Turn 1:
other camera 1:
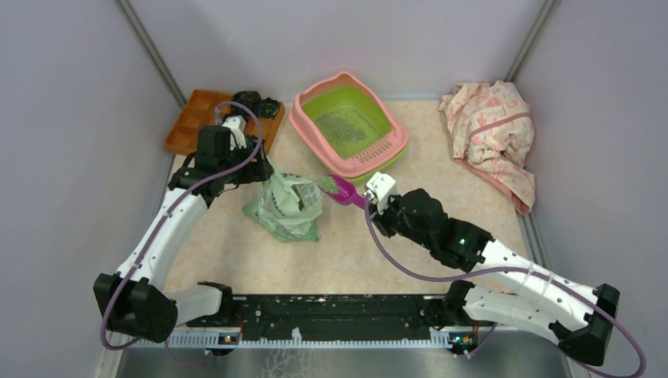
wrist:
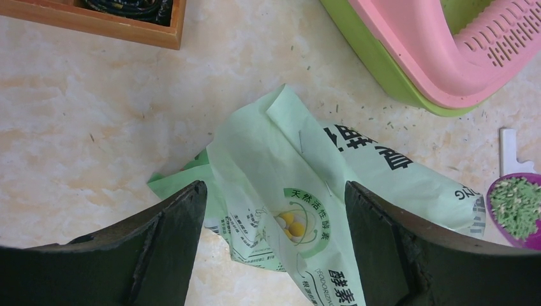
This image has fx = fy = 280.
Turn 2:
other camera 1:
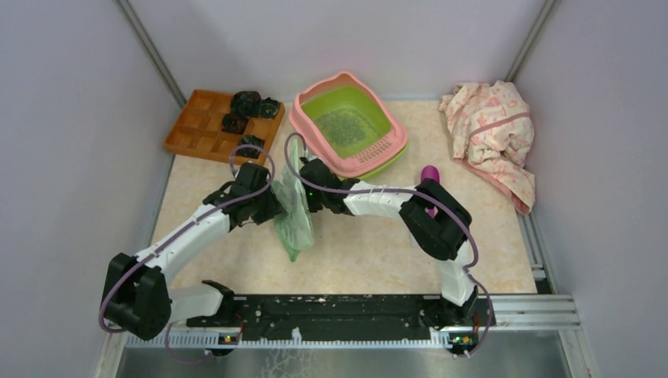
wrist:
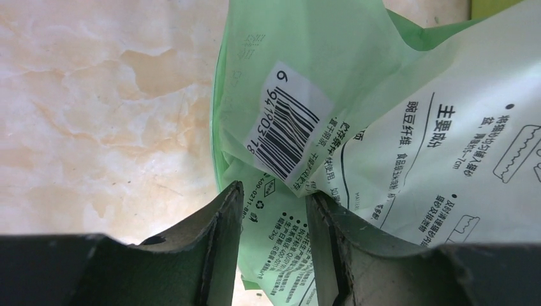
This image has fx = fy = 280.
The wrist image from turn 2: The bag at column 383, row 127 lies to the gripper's right.
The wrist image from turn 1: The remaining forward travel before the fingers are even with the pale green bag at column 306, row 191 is 0.3 inches.
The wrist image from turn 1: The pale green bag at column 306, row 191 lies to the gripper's right.
